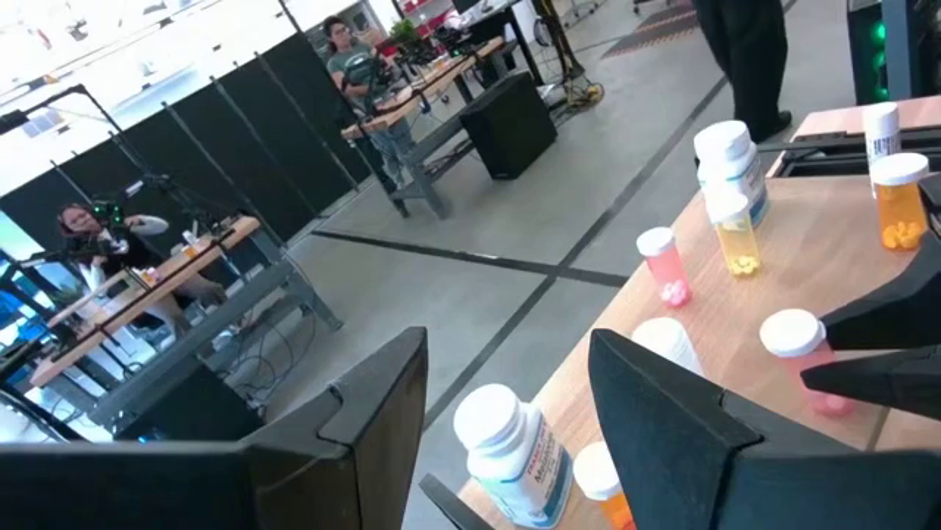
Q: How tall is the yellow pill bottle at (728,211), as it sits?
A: It's 0.063 m tall.
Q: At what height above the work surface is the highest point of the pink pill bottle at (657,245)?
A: It reaches 0.064 m.
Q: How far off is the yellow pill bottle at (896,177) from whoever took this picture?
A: Depth: 0.291 m.
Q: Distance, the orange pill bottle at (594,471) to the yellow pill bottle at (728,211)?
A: It comes to 0.219 m.
